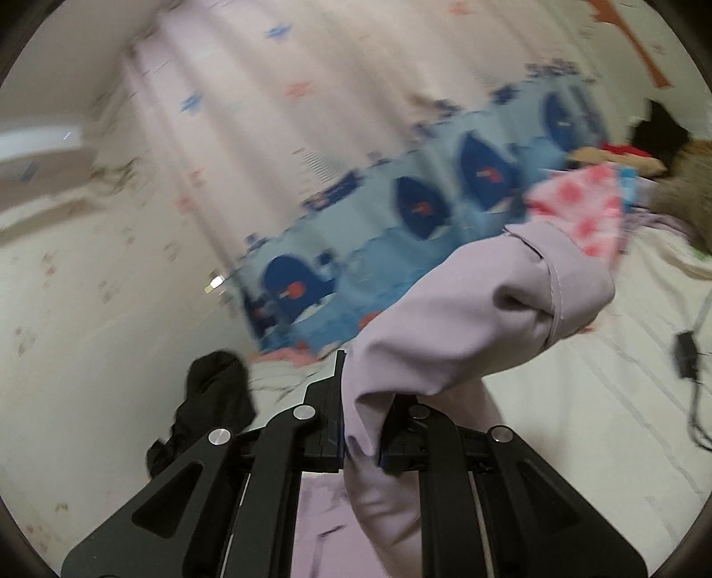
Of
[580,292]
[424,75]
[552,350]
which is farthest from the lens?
[424,75]

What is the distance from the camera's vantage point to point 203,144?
78.5cm

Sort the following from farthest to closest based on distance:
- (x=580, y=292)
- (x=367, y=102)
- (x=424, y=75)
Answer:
(x=367, y=102) > (x=424, y=75) > (x=580, y=292)

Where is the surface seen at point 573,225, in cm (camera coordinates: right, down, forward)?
(47.3, -14.0, 44.2)

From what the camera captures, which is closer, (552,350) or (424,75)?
(552,350)

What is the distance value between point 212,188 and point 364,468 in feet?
3.26

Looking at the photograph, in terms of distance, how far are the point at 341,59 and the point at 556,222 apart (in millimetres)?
776

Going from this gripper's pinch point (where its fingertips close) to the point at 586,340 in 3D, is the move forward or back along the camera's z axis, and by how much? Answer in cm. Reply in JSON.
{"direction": "forward", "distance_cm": 20.4}

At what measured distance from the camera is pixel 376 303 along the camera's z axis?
0.85m

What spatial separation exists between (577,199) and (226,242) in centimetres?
105.4

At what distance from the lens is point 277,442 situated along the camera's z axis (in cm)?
6.5

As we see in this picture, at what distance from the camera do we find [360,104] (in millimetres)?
686

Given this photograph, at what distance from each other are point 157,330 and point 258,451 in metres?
1.34

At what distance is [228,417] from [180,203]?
80.6cm

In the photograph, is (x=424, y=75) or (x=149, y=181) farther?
(x=149, y=181)

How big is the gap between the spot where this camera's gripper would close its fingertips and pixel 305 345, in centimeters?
83.0

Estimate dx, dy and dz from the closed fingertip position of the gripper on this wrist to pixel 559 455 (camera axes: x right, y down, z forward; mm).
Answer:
(261, 177, 99)

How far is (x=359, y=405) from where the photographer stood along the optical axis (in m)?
0.08

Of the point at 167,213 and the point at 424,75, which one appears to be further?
the point at 167,213

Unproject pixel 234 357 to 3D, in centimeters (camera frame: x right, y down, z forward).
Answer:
(-43.9, 24.6, 90.8)

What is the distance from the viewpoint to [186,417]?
638 mm

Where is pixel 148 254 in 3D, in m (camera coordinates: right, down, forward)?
(-1.081, -0.182, 1.131)

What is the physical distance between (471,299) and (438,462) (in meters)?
0.04

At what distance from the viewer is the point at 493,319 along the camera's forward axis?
0.210 feet

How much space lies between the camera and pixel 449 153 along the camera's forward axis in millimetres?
594

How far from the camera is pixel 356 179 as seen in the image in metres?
0.76

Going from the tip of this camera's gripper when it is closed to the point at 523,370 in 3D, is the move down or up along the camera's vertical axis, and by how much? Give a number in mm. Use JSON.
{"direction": "down", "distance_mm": 103}
